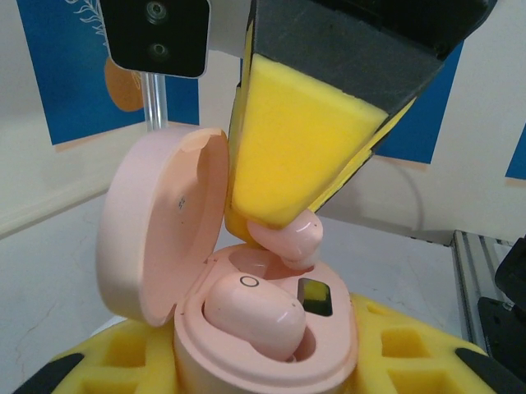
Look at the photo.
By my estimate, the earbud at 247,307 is 6.2 centimetres from the camera.
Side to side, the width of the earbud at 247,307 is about 1.2 centimetres.
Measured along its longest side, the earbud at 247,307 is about 2.1 centimetres.
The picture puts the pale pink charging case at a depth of 6.5 centimetres.
